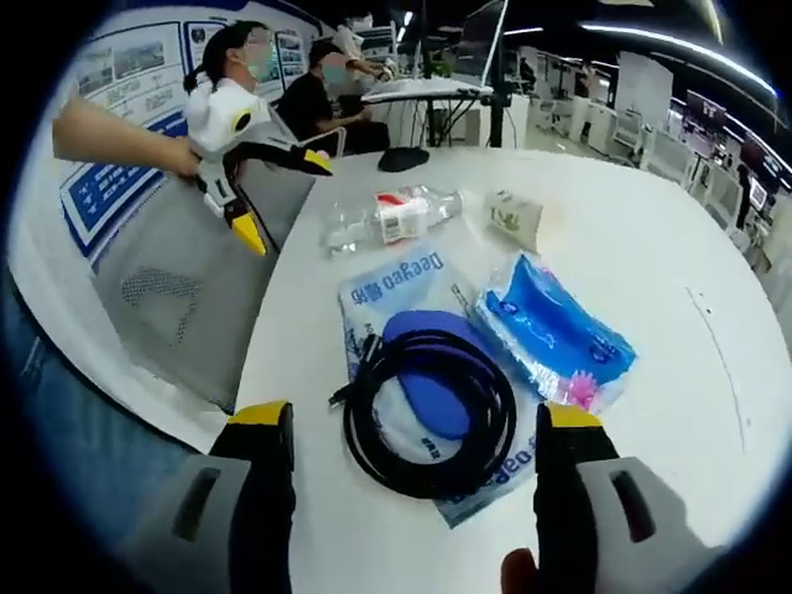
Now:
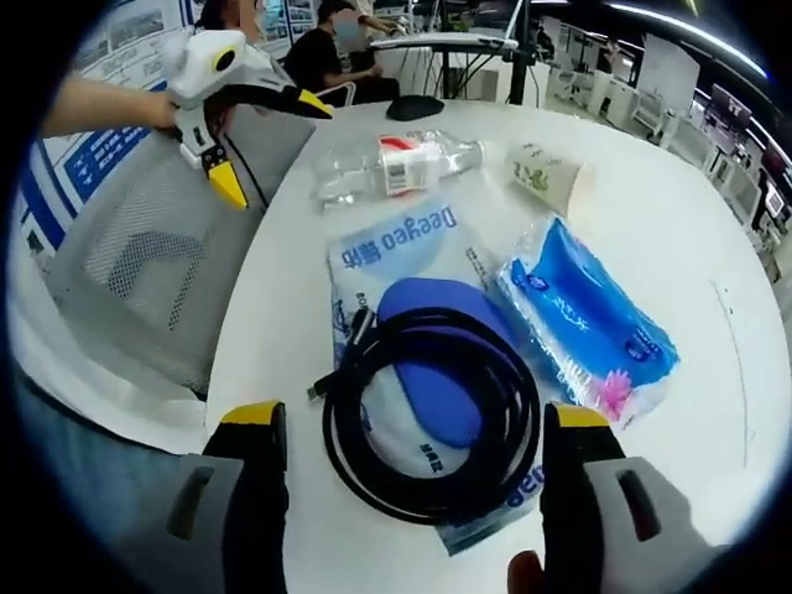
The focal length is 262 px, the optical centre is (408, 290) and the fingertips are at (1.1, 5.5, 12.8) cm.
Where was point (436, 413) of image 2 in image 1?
[433, 413]
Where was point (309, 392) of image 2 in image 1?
[330, 401]
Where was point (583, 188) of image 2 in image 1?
[550, 225]
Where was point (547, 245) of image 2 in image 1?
[515, 277]
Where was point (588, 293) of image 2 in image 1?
[551, 312]
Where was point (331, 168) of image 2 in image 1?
[337, 221]
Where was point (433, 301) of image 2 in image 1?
[427, 325]
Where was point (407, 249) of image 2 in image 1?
[404, 288]
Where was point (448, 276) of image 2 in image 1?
[437, 308]
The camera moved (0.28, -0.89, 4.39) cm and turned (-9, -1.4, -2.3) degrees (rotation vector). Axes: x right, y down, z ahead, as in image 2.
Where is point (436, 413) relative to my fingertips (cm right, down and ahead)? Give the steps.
Match in image 1: (433, 413)
Lens distortion: small
Without the rotation = (433, 413) rotated by (9, 1.4, 2.3) degrees = (434, 367)
Disparity in y = 367 − 413 = -46 px
Pixels from centre = 367 − 290 = 77 px
Depth = (focal length × move down − pixels from centre × move ahead) / disparity = (262 × (-0.89) − 77 × 4.39) / (-46) = (-233.18 − 338.03) / (-46) = -571.21 / (-46) = 12.4 cm
Right of the camera ≈ 1.5 cm
Down from the camera ≈ 6.4 cm
Offset = (right, down, depth) − fingertips = (1.5, 6.4, 12.4) − (1.1, 5.5, 12.8) = (0.4, 0.9, -0.4) cm
Is that point where the fingertips would close? yes
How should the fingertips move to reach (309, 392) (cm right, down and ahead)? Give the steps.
Match in image 1: (330, 401)
Lens distortion: small
Without the rotation = (330, 401) rotated by (9, 1.4, 2.3) degrees = (337, 352)
Disparity in y = 352 − 392 = -40 px
Pixels from centre = 352 − 290 = 62 px
Depth = (focal length × move down − pixels from centre × move ahead) / disparity = (262 × (-0.89) − 62 × 4.39) / (-40) = (-233.18 − 272.18) / (-40) = -505.36 / (-40) = 12.6 cm
Right of the camera ≈ -5.3 cm
Down from the camera ≈ 5.5 cm
Offset = (right, down, depth) − fingertips = (-5.3, 5.5, 12.6) − (1.1, 5.5, 12.8) = (-6.4, 0.0, -0.2) cm
Is that point where the fingertips would close? no
